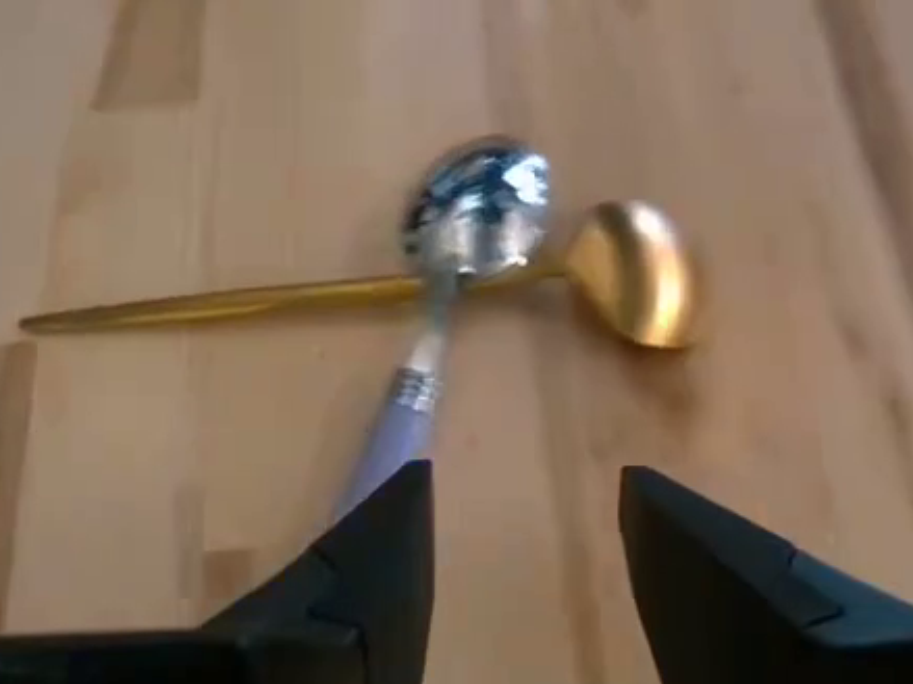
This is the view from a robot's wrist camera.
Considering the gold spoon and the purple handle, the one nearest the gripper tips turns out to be the purple handle.
